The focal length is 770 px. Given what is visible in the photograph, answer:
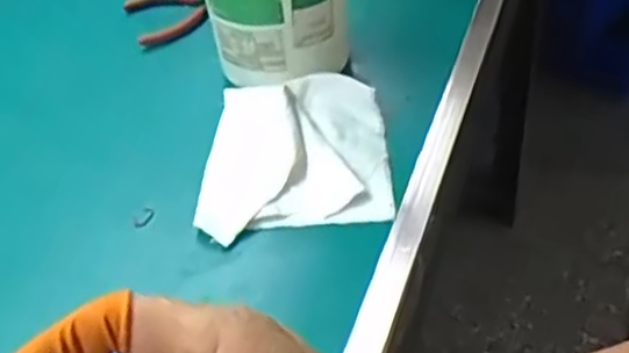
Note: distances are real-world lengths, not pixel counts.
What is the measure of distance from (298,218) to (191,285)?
0.075 meters

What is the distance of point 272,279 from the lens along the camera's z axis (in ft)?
1.436

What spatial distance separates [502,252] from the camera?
134.7 cm

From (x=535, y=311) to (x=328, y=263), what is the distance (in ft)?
3.030

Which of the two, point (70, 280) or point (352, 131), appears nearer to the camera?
point (70, 280)

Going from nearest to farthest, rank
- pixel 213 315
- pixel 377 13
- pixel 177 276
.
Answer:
1. pixel 213 315
2. pixel 177 276
3. pixel 377 13

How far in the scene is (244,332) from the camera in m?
0.242

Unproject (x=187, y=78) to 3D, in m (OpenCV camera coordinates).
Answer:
(-0.097, -0.075, 0.584)

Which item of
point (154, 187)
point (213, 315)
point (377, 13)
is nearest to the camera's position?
point (213, 315)

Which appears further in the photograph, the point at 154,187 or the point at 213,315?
the point at 154,187

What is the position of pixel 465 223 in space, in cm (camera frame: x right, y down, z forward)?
(27.2, 8.5, 140.1)

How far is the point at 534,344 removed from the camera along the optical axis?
1.249 meters

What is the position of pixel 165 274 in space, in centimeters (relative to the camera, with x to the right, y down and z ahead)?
(-8.7, 5.7, 44.9)

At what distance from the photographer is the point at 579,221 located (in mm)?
1546

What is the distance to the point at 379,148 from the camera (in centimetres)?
50.3

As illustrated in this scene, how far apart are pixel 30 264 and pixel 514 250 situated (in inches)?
40.83

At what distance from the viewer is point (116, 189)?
0.507m

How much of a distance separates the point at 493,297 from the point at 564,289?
0.388 feet

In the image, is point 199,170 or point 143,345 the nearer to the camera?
point 143,345

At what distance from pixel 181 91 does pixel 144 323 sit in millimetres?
349

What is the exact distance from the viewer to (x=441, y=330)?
4.146ft

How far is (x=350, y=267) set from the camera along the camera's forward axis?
0.446 meters

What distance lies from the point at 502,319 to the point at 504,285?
61 millimetres
